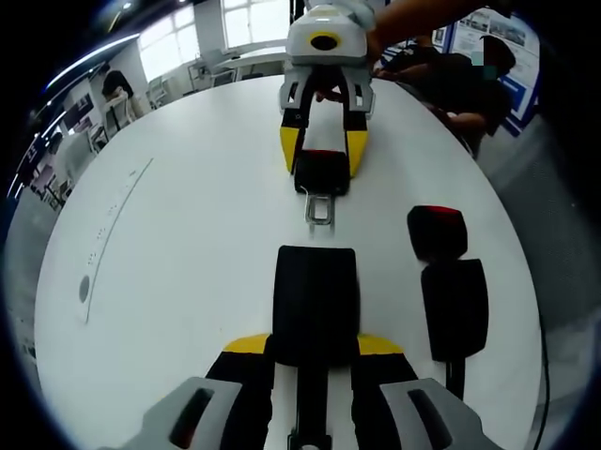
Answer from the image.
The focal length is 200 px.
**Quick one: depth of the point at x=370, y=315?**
About 5.1 inches

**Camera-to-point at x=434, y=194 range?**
About 7.4 inches

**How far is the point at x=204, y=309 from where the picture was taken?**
About 5.2 inches

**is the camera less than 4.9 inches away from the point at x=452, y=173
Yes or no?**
No

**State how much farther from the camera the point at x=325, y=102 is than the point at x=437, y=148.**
About 2.8 inches

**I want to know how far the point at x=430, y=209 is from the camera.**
About 5.5 inches

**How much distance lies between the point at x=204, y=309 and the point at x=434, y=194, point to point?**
About 9.9 inches

